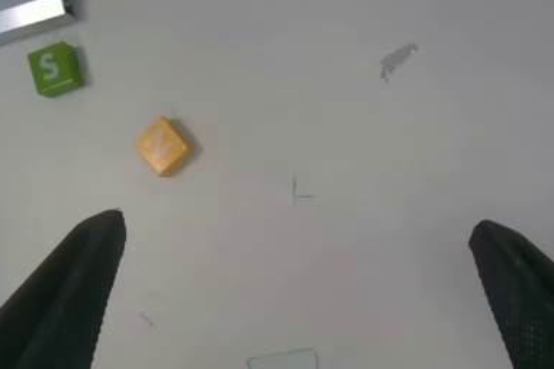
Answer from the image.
Was the camera aimed too far left to have the green square centred?
(A) no (B) yes
=> (A) no
Splitting the image down the middle and listing items per half, on which half's list, right or left, does the green square not appear?
(A) right (B) left
=> (A) right
